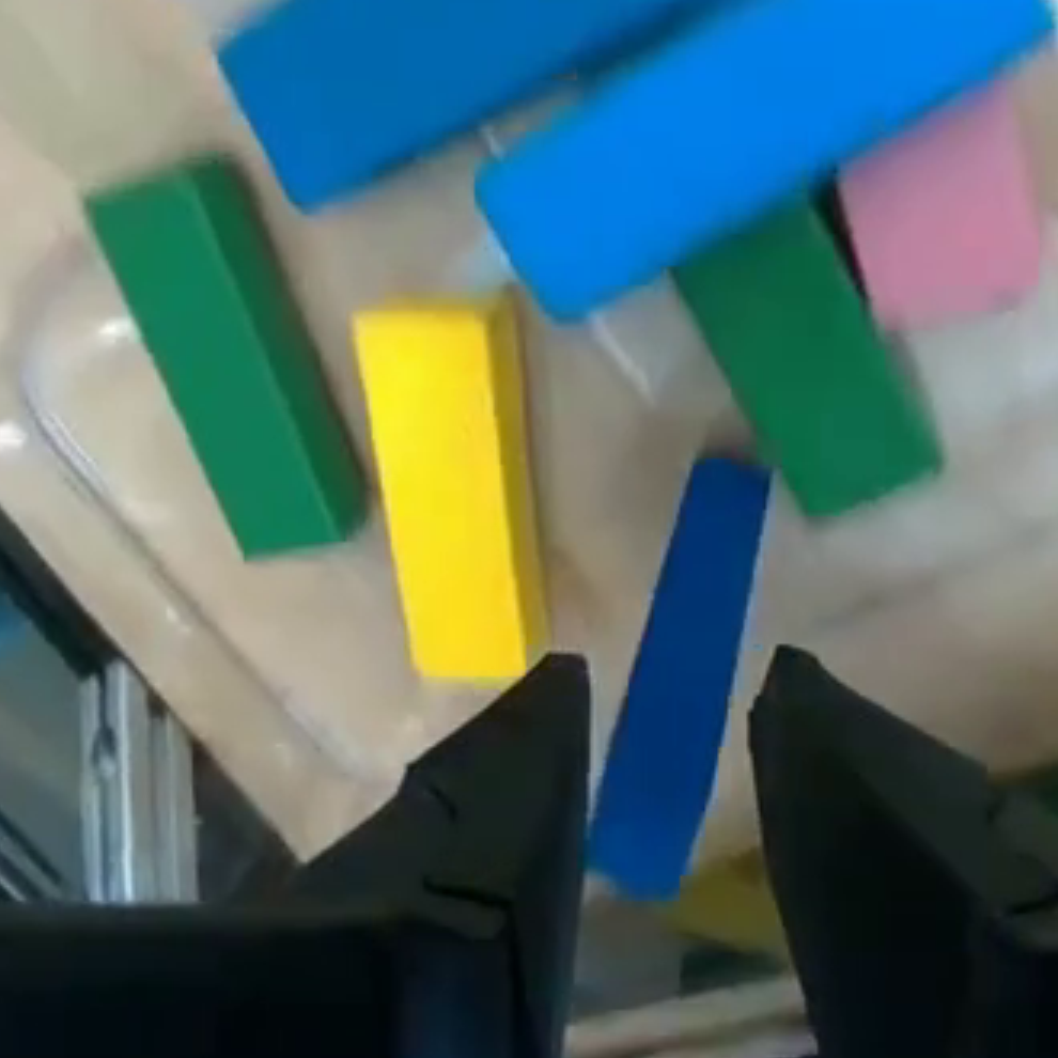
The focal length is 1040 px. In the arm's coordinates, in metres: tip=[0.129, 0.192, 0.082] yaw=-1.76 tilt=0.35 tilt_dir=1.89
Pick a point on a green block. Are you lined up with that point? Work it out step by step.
Green block: pixel (181, 235)
Where the gripper would land: (781, 419)
Gap right in the picture ≈ -0.109 m
Gap up in the picture ≈ 0.021 m
Picture right, in the arm's axes = (cos(yaw), sin(yaw)) = (cos(-1.76), sin(-1.76)) = (-0.188, -0.982)
Picture up, in the arm's axes = (-sin(yaw), cos(yaw)) = (0.982, -0.188)
Move = gap right * picture right + gap up * picture up = -0.109 * (-0.188, -0.982) + 0.021 * (0.982, -0.188) = (0.041, 0.103) m
Goal = tip + move = (0.129, 0.192) + (0.041, 0.103) = (0.170, 0.295) m
Distance to move = sqrt(0.041^2 + 0.103^2) = 0.111 m
Lined up (within 0.02 m)? 0.111 >= 0.02, so no
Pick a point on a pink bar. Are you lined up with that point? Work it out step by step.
Pink bar: pixel (937, 193)
Where the gripper would land: (781, 419)
Gap right in the picture ≈ 0.018 m
Gap up in the picture ≈ 0.037 m
Picture right, in the arm's axes = (cos(yaw), sin(yaw)) = (cos(-1.76), sin(-1.76)) = (-0.188, -0.982)
Picture up, in the arm's axes = (-sin(yaw), cos(yaw)) = (0.982, -0.188)
Move = gap right * picture right + gap up * picture up = 0.018 * (-0.188, -0.982) + 0.037 * (0.982, -0.188) = (0.033, -0.025) m
Goal = tip + move = (0.129, 0.192) + (0.033, -0.025) = (0.162, 0.167) m
Distance to move = sqrt(0.033^2 + (-0.025)^2) = 0.041 m
Lined up (within 0.02 m)? 0.041 >= 0.02, so no
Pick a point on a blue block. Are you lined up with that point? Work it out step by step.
Blue block: pixel (908, 11)
Where the gripper would land: (781, 419)
Gap right in the picture ≈ 0.012 m
Gap up in the picture ≈ 0.061 m
Picture right, in the arm's axes = (cos(yaw), sin(yaw)) = (cos(-1.76), sin(-1.76)) = (-0.188, -0.982)
Picture up, in the arm's axes = (-sin(yaw), cos(yaw)) = (0.982, -0.188)
Move = gap right * picture right + gap up * picture up = 0.012 * (-0.188, -0.982) + 0.061 * (0.982, -0.188) = (0.058, -0.023) m
Goal = tip + move = (0.129, 0.192) + (0.058, -0.023) = (0.187, 0.169) m
Distance to move = sqrt(0.058^2 + (-0.023)^2) = 0.062 m
Lined up (within 0.02 m)? 0.062 >= 0.02, so no
